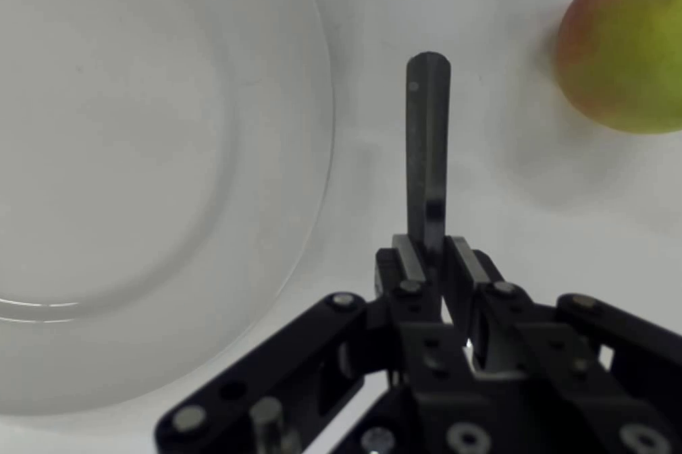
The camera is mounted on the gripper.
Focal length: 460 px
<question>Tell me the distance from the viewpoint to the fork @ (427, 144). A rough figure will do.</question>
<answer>16 cm</answer>
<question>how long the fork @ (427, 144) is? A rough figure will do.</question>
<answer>7 cm</answer>
